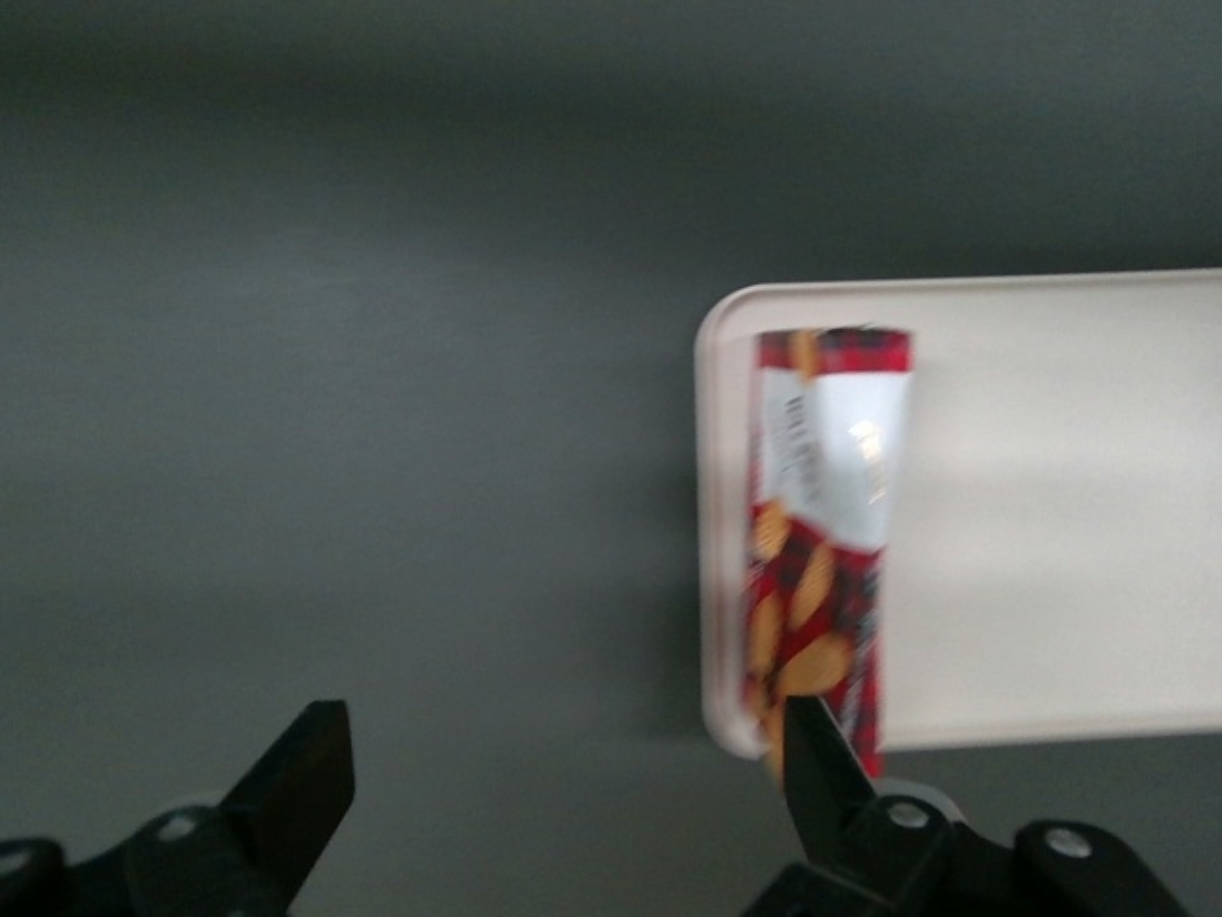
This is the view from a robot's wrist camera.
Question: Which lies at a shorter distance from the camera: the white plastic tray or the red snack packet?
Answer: The red snack packet.

